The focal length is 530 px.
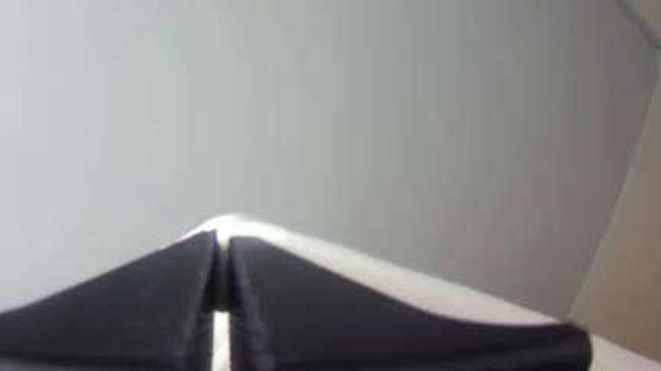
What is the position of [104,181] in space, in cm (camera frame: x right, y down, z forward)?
(-32.1, 0.0, 71.4)

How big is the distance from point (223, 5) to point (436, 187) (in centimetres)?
48.9

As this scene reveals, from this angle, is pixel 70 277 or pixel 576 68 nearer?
pixel 70 277

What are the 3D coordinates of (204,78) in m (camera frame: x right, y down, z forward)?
(-0.181, -0.155, 0.743)

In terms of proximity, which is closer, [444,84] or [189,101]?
[189,101]

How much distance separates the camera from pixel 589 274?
1223 millimetres

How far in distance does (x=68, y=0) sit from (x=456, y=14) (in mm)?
650

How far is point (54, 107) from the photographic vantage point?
66.4 centimetres

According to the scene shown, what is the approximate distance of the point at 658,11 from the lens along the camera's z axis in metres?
1.189

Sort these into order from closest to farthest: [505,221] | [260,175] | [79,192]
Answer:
1. [79,192]
2. [260,175]
3. [505,221]

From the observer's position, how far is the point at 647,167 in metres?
1.265

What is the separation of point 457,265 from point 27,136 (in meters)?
0.793

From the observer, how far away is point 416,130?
911 millimetres

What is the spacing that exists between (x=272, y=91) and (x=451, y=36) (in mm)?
349

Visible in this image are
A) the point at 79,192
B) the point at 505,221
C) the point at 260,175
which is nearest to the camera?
the point at 79,192

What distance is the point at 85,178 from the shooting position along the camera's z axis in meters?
0.701

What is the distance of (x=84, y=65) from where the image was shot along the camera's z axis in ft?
2.196

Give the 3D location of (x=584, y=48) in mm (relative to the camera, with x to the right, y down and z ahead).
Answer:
(580, -276, 1070)

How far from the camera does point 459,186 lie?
977 millimetres

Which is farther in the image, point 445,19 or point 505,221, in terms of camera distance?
point 505,221

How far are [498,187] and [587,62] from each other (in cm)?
37.1

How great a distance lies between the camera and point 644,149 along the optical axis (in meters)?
1.243

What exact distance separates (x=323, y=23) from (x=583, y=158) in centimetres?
70.2
